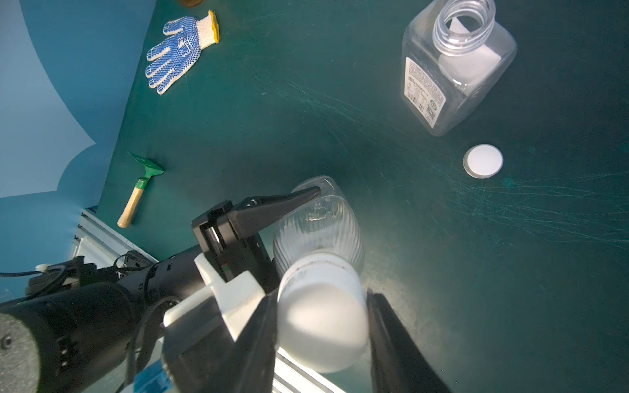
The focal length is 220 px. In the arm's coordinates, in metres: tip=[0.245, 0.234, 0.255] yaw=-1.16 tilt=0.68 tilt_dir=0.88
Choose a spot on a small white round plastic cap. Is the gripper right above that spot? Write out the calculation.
Small white round plastic cap: at (320, 329)
Going straight down, the gripper lands at: (326, 311)
Offset right in the image ~ 0.000 m
Offset up in the image ~ -0.004 m
Image right, in the arm's axes = (cos(yaw), sin(yaw)) = (cos(-1.16), sin(-1.16)) = (0.399, -0.917)
Image up, in the arm's axes = (-sin(yaw), cos(yaw)) = (0.917, 0.399)
Move = offset right * image right + offset up * image up = 0.000 * (0.399, -0.917) + (-0.004) * (0.917, 0.399) = (-0.004, -0.002) m
Goal = tip + move = (0.245, 0.234) + (-0.004, -0.002) = (0.241, 0.232) m
Distance to move = sqrt((-0.004)**2 + (-0.002)**2) = 0.004 m
Lined up (within 0.02 m)? 0.004 < 0.02, so yes
